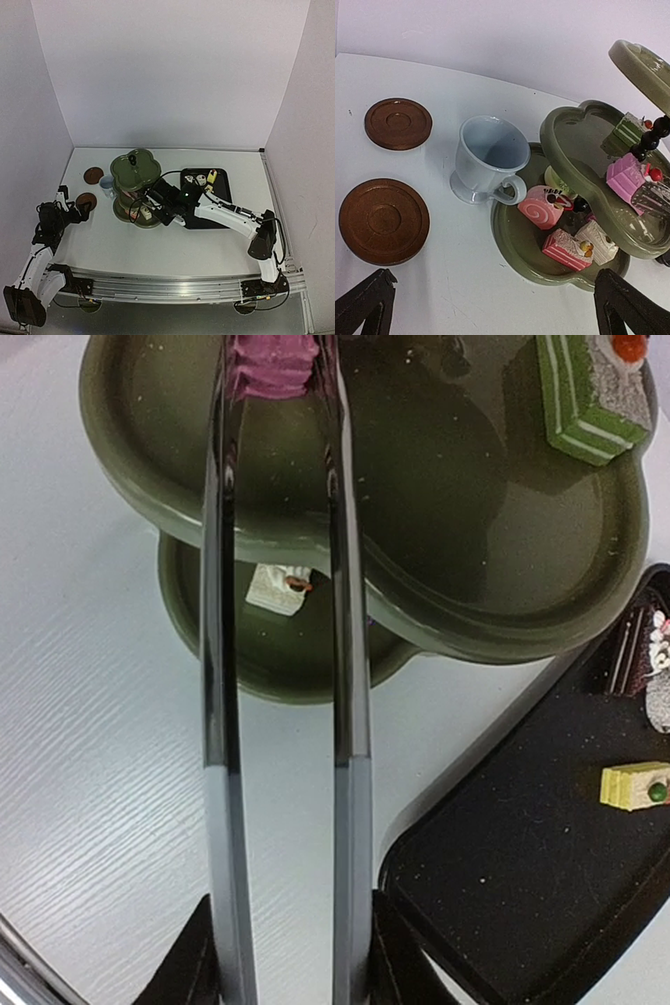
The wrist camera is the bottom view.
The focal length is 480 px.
| the chocolate cake near (x=627, y=656) horizontal side vs hand | right |
| the green cake near (x=588, y=393) distance along gripper axis | 92 millimetres |
| the green cake near (x=588, y=393) alignment move from the tool axis | 101 millimetres right and 118 millimetres up |
| the black rectangular tray near (x=532, y=865) lateral displacement from the gripper axis | 170 millimetres right |
| sideways move to the yellow-green slice near (x=642, y=784) | 248 millimetres right |
